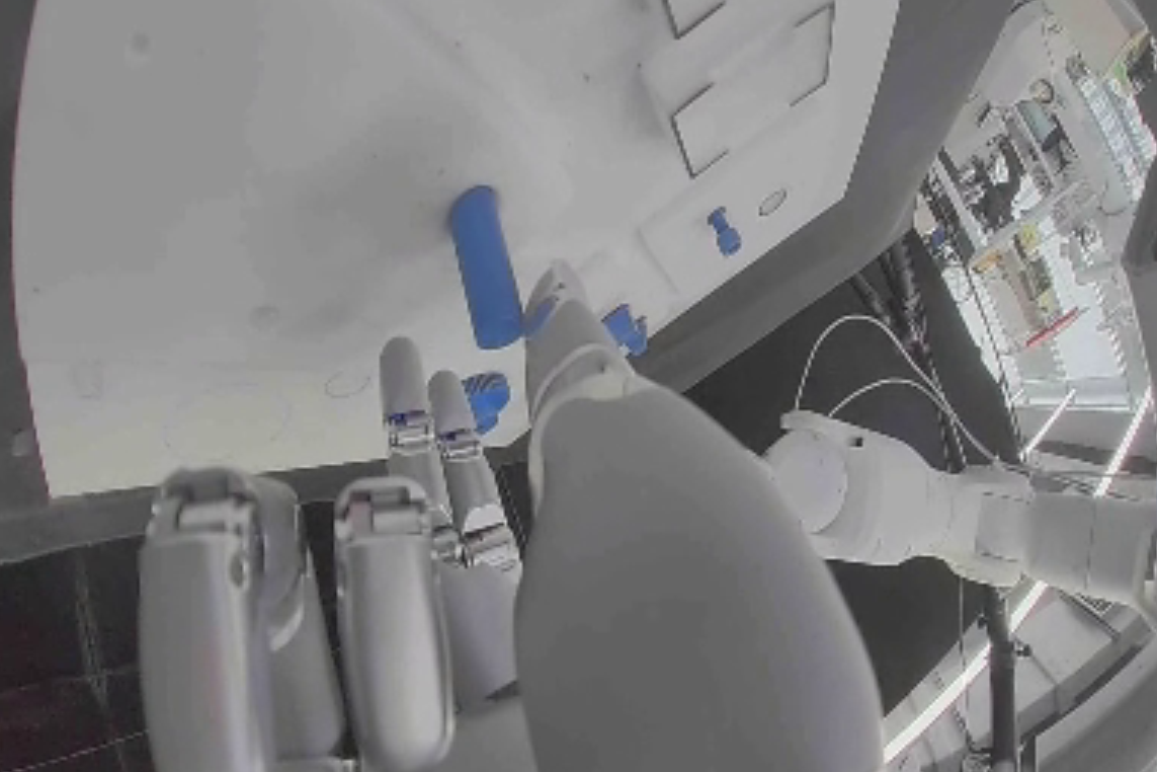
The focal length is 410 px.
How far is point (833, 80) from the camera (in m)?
0.148
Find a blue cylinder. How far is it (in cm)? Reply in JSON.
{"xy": [487, 275], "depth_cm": 11.5}
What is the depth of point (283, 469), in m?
0.225
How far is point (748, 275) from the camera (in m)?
0.356
